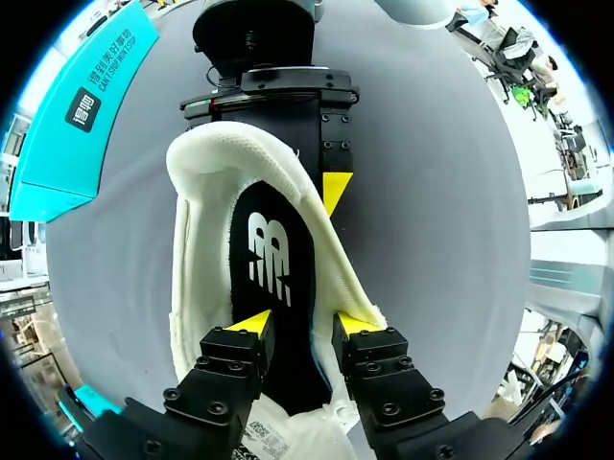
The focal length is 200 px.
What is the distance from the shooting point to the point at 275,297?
0.415ft

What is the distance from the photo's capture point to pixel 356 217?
0.17m

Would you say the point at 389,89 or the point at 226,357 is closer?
the point at 226,357

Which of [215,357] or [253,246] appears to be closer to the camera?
[215,357]

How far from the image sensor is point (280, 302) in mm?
126

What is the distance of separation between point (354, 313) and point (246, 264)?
0.07m

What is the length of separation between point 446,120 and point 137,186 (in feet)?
1.21

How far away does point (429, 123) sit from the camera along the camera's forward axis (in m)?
0.17

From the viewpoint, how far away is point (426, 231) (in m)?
0.17

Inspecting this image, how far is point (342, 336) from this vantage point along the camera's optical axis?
0.09m

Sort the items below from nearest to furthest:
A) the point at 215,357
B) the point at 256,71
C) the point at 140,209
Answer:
1. the point at 215,357
2. the point at 256,71
3. the point at 140,209

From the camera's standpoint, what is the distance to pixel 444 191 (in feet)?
0.56

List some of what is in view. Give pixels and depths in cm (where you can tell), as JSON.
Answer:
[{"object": "shoe", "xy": [206, 192]}, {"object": "black insole", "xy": [273, 260], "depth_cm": 12.5}]

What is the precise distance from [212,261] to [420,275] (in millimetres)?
176

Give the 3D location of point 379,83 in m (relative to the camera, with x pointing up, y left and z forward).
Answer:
(0.173, -0.085, 0.173)

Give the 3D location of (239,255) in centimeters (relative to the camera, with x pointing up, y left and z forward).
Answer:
(-1.3, 4.3, 12.6)

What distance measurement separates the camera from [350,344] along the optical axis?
0.08 meters

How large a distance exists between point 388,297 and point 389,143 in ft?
0.48
